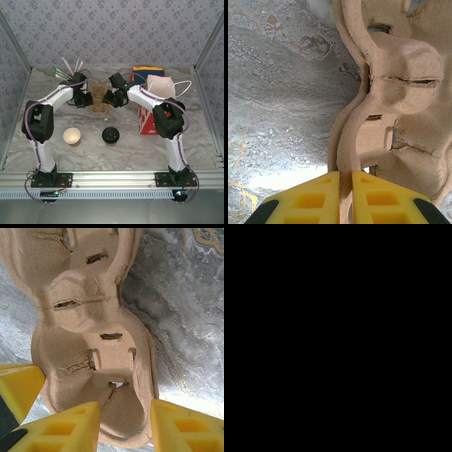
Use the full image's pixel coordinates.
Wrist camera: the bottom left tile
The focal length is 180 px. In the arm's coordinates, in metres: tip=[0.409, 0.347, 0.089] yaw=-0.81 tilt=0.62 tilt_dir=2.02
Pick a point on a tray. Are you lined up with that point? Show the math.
Tray: pixel (85, 312)
Going straight down, the gripper lands at: (141, 394)
Error right in the picture: about -0.037 m
Error up in the picture: about 0.046 m
Picture right, in the arm's axes = (cos(yaw), sin(yaw)) = (cos(-0.81), sin(-0.81)) = (0.689, -0.724)
Picture up, in the arm's axes = (-sin(yaw), cos(yaw)) = (0.724, 0.689)
Move = error right * picture right + error up * picture up = -0.037 * (0.689, -0.724) + 0.046 * (0.724, 0.689) = (0.008, 0.058) m
New position = tip + move = (0.409, 0.347) + (0.008, 0.058) = (0.417, 0.405) m
Distance to move = sqrt(0.008^2 + 0.058^2) = 0.059 m
Lined up (within 0.02 m)? 0.059 >= 0.02, so no
